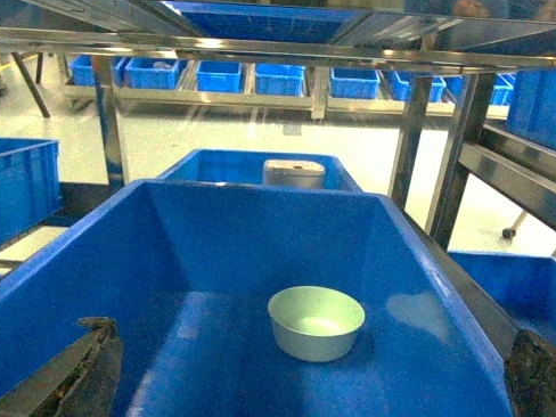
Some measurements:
- What is the distance between the camera and the point at (253, 379)? A rough figure will do.
- 50 cm
- In the actual world, the point at (253, 379) is how far from the point at (530, 202)? A rough figure will do.
- 49 cm
- Could you work out the distance between the point at (185, 352) and the point at (165, 279)? A rough figure will do.
- 16 cm
- What is the depth value of the point at (37, 173)? A rough figure will do.
- 98 cm
